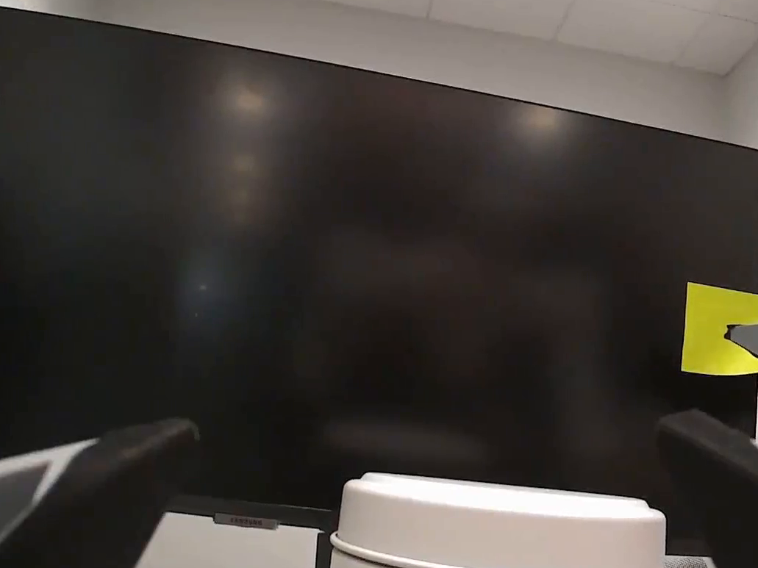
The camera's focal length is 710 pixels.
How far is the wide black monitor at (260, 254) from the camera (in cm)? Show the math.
Real size ≈ 35.1 cm
Edges: (224, 510), (289, 57)
Size in pixels = √((289 - 224)² + (510 - 57)²) = 458 px
Depth = focal length × real size / size in pixels = 710 × 35.1 / 458 = 54.4 cm
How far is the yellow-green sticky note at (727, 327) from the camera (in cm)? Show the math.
Real size ≈ 7.4 cm
Edges: (724, 375), (731, 289)
Size in pixels = √((731 - 724)² + (375 - 289)²) = 86 px
Depth = focal length × real size / size in pixels = 710 × 7.4 / 86 = 61.1 cm
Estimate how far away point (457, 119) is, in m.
0.590
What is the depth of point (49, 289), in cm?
50.3
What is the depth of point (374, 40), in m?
3.361
